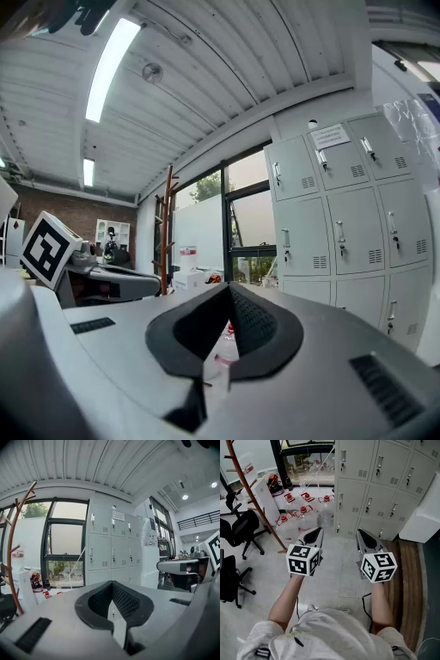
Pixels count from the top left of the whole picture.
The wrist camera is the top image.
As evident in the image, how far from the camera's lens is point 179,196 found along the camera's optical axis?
310.3 cm

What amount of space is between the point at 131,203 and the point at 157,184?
1577mm

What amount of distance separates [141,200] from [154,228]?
1.135 metres

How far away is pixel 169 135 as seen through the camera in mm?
1868

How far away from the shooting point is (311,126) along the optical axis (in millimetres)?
646

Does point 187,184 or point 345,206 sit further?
point 187,184

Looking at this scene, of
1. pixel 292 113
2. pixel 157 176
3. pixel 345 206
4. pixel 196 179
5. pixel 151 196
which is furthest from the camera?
pixel 151 196

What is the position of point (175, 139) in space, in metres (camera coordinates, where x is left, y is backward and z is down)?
(0.777, -1.975, -1.374)

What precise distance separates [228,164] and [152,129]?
4.535 feet

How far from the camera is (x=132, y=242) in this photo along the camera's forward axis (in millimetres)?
3807

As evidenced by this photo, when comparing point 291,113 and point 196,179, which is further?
point 196,179

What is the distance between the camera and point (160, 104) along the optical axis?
1.312 metres

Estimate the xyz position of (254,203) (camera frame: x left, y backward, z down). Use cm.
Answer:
(-49.1, -177.9, -23.8)

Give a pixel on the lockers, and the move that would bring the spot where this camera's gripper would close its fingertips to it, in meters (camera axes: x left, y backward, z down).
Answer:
(348,223), offset (-0.636, -0.367, -0.030)

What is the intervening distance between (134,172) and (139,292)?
345.6 centimetres

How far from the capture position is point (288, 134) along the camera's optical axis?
117.8cm

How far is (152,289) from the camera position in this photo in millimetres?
167

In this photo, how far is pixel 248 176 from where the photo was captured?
1.871m
